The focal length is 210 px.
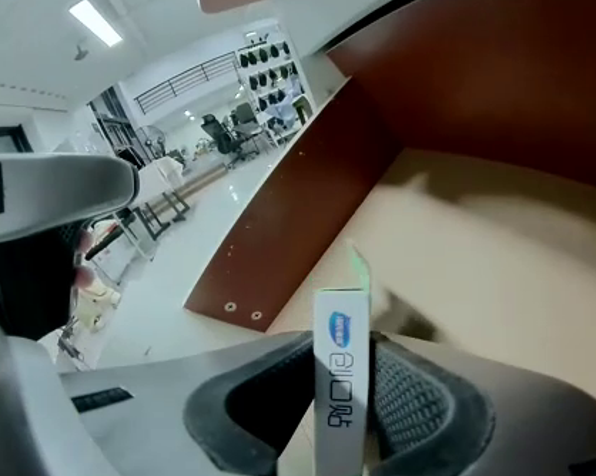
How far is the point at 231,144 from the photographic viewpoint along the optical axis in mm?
3935

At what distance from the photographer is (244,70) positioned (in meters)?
3.235

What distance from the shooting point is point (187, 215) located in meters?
2.757

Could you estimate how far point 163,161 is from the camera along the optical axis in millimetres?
2408

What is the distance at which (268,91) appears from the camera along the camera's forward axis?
11.637 ft

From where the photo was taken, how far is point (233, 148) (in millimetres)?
3969

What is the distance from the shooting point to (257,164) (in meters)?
3.368

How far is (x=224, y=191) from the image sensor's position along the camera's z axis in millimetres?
2924

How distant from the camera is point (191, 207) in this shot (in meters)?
3.003
